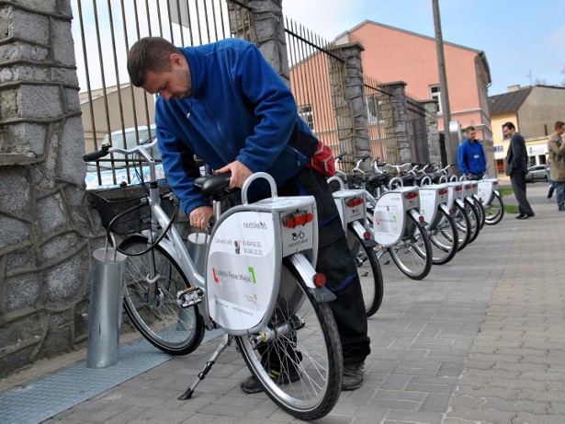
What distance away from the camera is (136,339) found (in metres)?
4.75

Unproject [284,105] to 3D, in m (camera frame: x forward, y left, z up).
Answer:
(2.94, -0.01, 0.52)

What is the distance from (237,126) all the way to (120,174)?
3.04m

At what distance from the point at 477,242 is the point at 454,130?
310 inches

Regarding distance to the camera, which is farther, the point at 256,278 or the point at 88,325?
the point at 88,325

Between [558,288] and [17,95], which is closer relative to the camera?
[17,95]

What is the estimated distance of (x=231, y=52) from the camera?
3033 millimetres

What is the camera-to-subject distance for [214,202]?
322 centimetres

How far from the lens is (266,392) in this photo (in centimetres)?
305

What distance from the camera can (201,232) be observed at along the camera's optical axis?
4625mm

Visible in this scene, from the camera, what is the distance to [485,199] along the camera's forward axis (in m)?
11.7

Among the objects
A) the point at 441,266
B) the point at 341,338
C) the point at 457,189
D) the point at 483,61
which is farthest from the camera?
the point at 483,61

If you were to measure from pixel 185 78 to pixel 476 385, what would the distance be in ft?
7.03

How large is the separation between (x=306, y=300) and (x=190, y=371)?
1338mm

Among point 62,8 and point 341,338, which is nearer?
point 341,338

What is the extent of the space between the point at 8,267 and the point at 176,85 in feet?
6.13

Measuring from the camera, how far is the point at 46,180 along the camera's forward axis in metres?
4.32

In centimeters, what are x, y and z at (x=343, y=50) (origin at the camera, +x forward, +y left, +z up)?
(1171, -117, 312)

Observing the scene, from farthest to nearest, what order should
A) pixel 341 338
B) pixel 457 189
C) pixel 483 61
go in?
pixel 483 61, pixel 457 189, pixel 341 338

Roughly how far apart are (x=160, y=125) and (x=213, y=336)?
6.23ft

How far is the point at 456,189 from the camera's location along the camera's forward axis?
862cm

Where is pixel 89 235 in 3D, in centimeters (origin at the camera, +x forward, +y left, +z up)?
(457, 145, -18)

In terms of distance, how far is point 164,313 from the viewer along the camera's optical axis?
4365 mm
